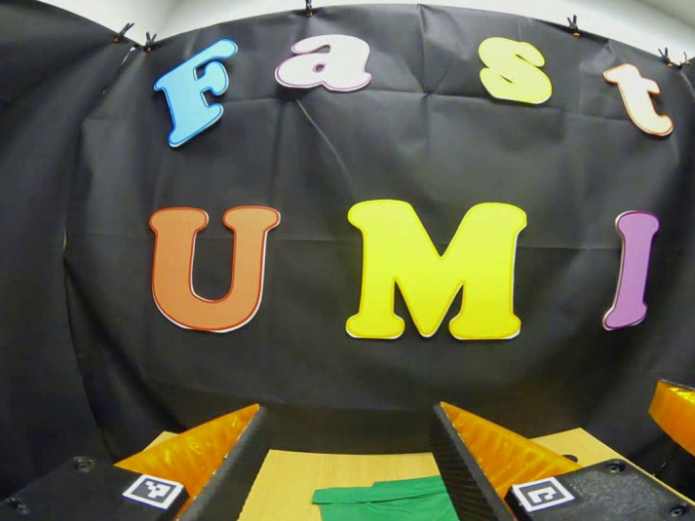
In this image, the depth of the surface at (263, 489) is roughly 43cm.
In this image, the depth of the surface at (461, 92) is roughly 51cm.
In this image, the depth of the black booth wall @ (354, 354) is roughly 52cm.
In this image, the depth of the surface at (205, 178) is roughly 55cm.
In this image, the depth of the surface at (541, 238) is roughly 51cm.
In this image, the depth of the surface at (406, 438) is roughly 53cm.
